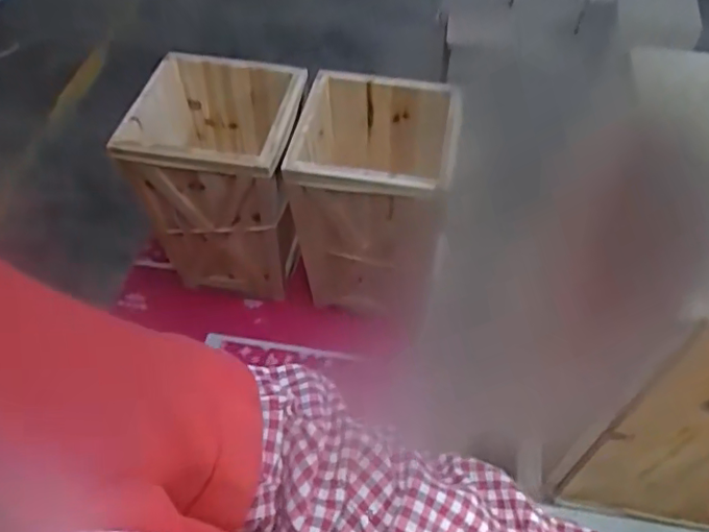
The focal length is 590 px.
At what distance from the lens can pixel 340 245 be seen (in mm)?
1010

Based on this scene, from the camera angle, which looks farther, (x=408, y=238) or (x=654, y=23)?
(x=654, y=23)

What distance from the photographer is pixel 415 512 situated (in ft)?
0.94

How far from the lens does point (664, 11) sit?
59.80 inches

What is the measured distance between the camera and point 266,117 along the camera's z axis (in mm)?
1064

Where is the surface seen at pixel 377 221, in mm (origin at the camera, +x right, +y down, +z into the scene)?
(37, -70, 928)

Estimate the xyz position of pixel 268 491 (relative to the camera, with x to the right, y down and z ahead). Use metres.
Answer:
(-0.039, 0.101, 0.267)

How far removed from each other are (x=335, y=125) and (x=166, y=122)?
339 mm

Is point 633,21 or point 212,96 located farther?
point 633,21

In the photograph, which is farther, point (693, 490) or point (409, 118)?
point (409, 118)

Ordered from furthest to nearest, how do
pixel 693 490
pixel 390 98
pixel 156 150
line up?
pixel 390 98, pixel 156 150, pixel 693 490

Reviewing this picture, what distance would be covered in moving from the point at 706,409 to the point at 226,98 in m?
0.86

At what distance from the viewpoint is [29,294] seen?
0.22 metres

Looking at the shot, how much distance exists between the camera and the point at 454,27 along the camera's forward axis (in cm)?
166.7

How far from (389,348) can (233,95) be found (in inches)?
22.23

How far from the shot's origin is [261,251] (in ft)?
3.62

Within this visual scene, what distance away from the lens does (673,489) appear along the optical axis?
592 millimetres

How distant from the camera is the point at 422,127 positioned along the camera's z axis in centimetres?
104.1

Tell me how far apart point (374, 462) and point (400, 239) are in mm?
675

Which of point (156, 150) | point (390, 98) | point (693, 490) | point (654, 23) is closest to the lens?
point (693, 490)

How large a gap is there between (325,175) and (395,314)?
0.36 metres

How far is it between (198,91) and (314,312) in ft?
1.54

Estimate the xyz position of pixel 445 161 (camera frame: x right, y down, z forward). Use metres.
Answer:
(0.126, -0.144, 0.810)
